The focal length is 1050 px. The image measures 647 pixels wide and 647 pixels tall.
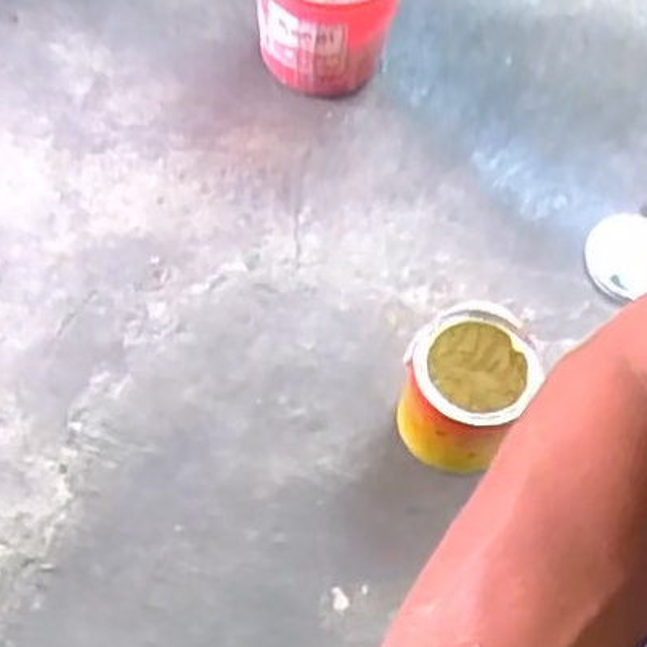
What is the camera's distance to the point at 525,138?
1662 millimetres

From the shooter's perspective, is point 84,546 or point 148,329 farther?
point 148,329

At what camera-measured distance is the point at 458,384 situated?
143.9 cm

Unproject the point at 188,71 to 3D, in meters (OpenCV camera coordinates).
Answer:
(-0.203, -0.379, 1.594)

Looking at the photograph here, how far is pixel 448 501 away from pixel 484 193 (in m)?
0.497

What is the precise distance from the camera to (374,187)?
158.1 cm

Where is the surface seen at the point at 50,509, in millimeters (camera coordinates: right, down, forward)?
(-341, 233, 1296)

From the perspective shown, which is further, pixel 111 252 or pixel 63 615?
pixel 111 252

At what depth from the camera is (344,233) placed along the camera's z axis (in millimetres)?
1540

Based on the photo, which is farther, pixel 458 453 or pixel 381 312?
pixel 381 312

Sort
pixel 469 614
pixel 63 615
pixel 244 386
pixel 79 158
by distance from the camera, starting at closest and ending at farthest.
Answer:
pixel 469 614
pixel 63 615
pixel 244 386
pixel 79 158

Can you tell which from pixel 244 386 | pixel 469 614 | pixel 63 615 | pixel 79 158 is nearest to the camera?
pixel 469 614

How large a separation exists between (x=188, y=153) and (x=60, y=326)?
33.2cm

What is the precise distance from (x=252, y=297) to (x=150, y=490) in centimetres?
31.6

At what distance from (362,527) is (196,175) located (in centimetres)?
57.6

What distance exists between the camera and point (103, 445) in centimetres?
133.7

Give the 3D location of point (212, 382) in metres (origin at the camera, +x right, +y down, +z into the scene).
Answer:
(-0.147, 0.079, 1.382)

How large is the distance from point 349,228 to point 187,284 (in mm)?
257

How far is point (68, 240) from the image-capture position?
1494mm

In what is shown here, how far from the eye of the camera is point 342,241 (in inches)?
60.37

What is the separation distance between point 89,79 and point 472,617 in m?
1.391

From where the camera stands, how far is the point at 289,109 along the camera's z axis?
1629 millimetres

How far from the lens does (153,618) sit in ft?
4.077
